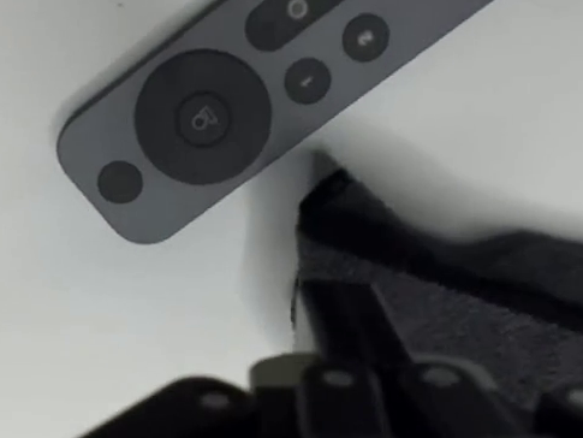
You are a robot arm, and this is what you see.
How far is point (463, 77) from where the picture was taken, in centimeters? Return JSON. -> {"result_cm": 26.9}
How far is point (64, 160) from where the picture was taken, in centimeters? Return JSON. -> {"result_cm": 25.3}
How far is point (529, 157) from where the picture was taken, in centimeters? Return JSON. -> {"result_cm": 28.2}
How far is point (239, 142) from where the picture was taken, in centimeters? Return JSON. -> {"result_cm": 26.0}
